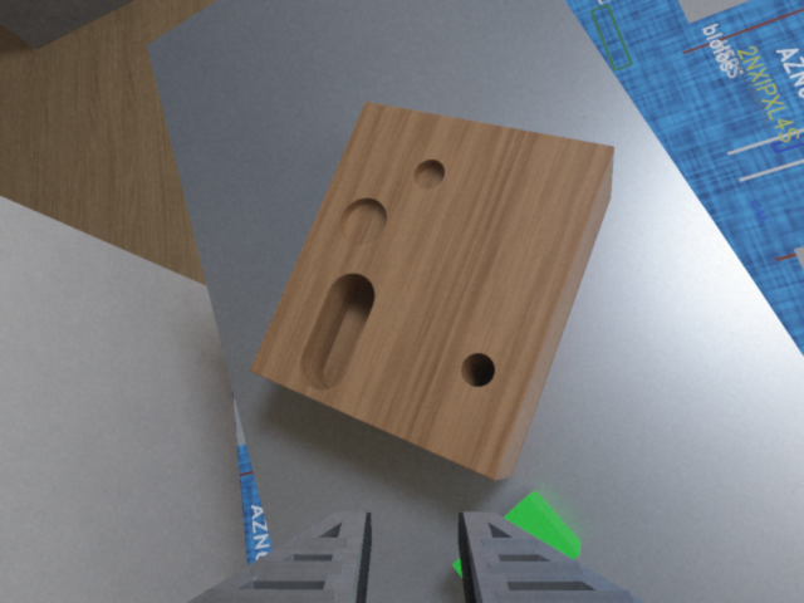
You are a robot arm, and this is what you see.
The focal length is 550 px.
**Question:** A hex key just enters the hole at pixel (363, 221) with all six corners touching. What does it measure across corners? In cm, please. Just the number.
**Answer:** 2.7

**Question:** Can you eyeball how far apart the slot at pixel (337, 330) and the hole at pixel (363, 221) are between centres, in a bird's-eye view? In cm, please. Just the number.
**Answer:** 6.0

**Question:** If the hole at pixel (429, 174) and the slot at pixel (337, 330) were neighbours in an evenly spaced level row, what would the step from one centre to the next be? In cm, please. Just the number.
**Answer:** 9.5

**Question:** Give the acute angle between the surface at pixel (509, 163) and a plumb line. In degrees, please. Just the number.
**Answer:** 90

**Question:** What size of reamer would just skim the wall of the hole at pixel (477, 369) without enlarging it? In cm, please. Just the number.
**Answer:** 1.6

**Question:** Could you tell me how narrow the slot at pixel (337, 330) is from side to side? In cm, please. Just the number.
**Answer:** 2.7

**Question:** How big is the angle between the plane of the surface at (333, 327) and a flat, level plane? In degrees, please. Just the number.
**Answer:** 89

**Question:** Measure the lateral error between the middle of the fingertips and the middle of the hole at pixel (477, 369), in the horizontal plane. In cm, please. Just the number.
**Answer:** 5.3

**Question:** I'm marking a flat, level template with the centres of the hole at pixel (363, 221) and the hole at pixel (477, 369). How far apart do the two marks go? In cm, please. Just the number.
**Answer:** 10.1

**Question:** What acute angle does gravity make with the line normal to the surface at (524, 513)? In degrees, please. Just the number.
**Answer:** 0

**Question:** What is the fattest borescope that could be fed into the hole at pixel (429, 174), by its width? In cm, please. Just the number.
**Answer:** 1.7

